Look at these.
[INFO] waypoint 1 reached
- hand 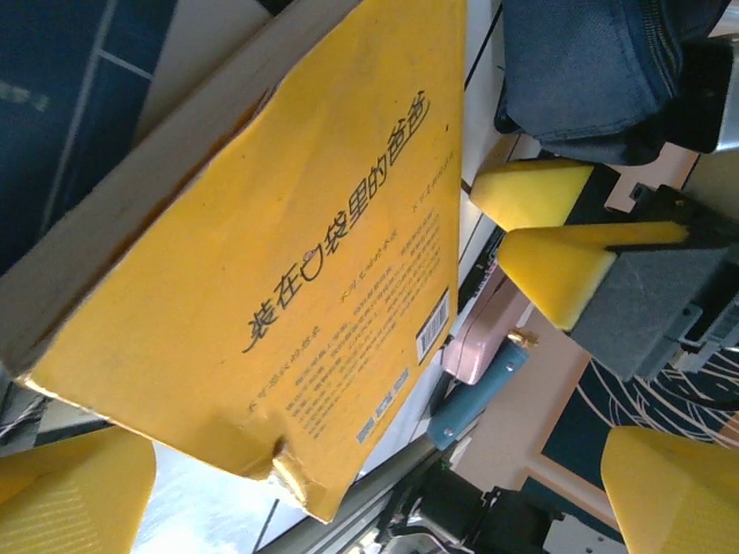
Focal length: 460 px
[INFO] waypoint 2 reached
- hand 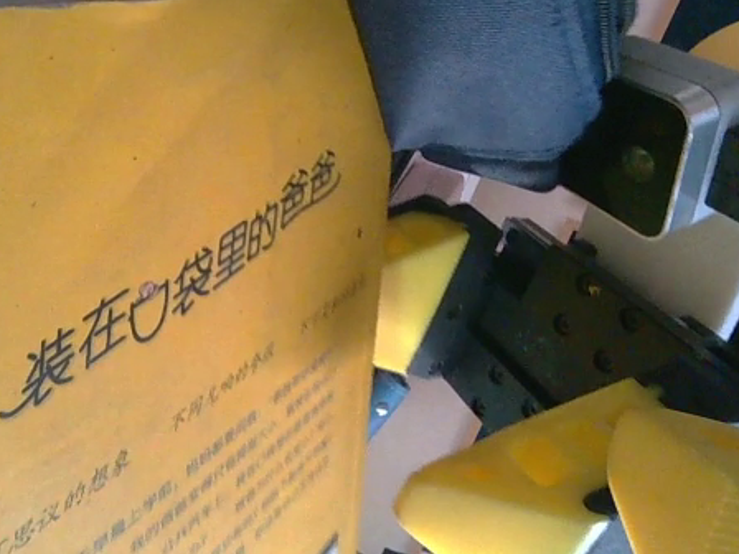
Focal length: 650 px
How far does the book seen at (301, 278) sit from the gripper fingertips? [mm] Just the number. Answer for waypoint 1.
45
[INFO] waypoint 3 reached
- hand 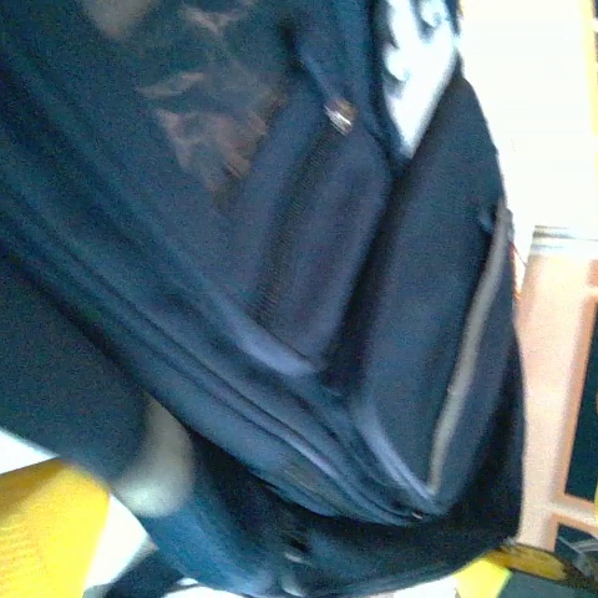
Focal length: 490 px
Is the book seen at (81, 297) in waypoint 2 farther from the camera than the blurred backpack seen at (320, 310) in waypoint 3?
no
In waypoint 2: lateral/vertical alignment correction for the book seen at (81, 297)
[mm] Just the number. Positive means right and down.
[-29, -20]
